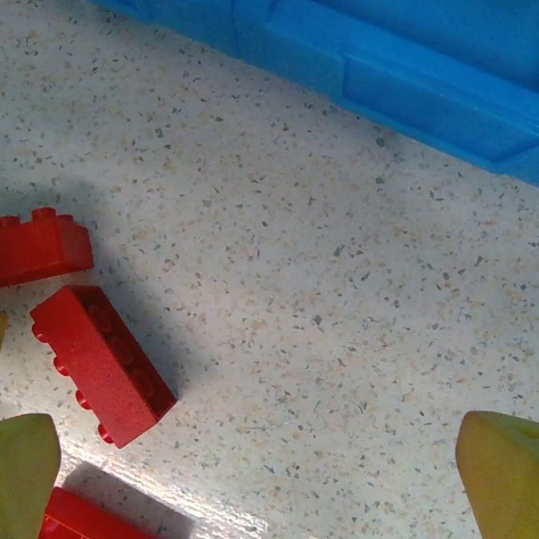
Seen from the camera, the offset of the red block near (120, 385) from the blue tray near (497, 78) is 5.1 inches left, 4.2 inches down and 1.1 inches forward.
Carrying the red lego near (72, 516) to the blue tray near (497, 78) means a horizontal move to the right in the frame.
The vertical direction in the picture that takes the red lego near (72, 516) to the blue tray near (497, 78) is up.
